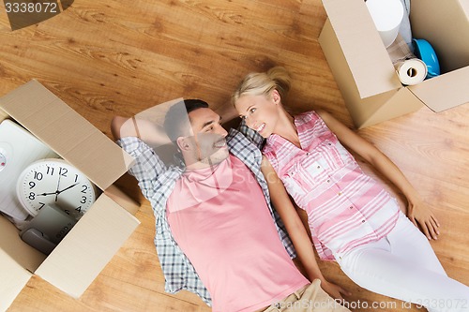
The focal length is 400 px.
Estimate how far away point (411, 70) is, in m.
0.99
